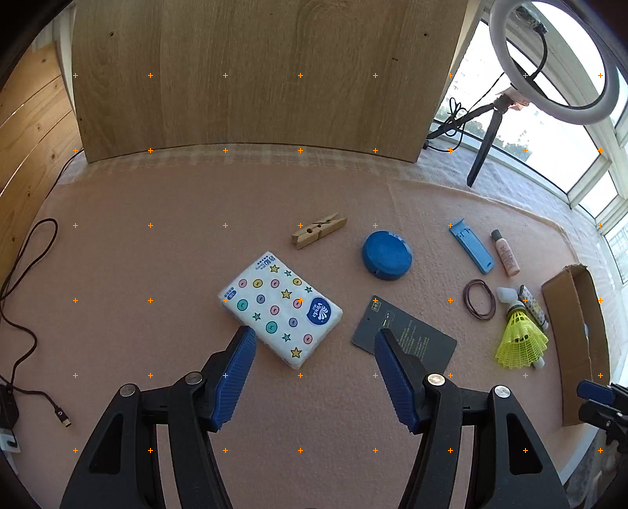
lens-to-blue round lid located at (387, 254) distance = 0.196 m
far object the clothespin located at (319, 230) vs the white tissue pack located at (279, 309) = The clothespin
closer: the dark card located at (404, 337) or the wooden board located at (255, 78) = The dark card
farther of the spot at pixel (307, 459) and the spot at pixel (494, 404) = The spot at pixel (307, 459)
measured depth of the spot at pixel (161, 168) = 0.213 m
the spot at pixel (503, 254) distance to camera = 0.243 m
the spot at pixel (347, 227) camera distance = 0.216 m
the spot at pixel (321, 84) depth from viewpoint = 0.234 m
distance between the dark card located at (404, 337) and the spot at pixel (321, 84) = 0.291 m
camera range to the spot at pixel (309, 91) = 0.241 m
